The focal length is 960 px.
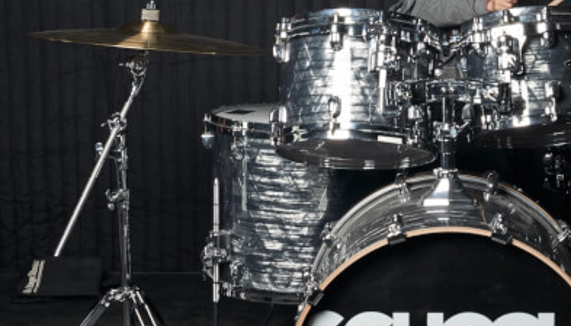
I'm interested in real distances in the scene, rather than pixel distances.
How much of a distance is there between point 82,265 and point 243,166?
1.28 m

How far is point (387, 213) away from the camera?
7.85 feet

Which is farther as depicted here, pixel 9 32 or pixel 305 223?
pixel 9 32

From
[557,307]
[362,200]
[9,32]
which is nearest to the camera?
[557,307]

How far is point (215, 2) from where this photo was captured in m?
4.02

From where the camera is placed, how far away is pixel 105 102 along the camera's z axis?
412 cm

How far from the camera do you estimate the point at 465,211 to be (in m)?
2.27

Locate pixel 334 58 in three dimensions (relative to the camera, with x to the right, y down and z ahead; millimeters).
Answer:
(123, -259, 2385)

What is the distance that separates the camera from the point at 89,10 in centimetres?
406

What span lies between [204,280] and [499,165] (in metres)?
1.49

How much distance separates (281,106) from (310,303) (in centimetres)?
55

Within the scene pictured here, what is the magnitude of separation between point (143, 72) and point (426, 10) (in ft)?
2.97

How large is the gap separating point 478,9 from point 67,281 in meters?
2.10

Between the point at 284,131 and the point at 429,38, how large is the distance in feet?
1.45

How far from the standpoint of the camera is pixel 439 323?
225 centimetres

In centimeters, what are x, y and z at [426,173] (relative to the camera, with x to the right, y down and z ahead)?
(39, 3, 263)

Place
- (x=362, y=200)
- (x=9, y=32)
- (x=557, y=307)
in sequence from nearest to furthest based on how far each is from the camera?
(x=557, y=307), (x=362, y=200), (x=9, y=32)

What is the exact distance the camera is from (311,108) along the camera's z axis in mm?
2400

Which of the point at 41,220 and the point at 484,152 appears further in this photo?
the point at 41,220

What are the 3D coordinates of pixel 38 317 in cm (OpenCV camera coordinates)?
(-94, 59, 379)

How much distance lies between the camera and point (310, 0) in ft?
13.1

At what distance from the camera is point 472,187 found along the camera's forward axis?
2516 millimetres

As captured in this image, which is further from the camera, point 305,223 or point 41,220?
point 41,220
